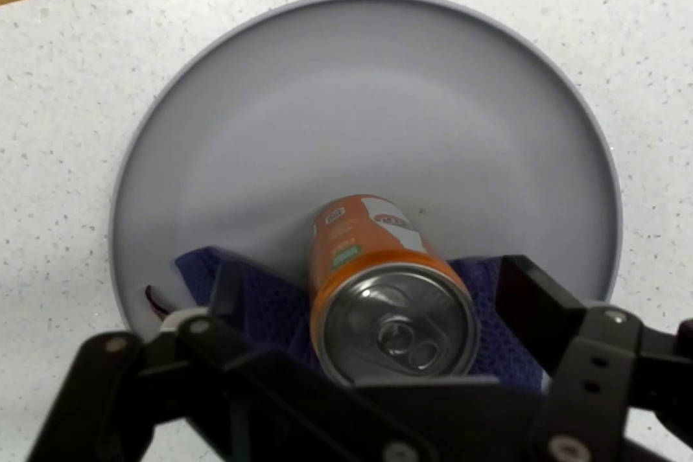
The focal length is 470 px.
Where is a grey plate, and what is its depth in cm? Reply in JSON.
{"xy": [383, 96], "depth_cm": 23.8}
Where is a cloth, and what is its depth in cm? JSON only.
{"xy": [276, 302], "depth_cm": 25.3}
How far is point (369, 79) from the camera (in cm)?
23.6
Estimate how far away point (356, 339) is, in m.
0.163
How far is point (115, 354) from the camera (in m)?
0.102
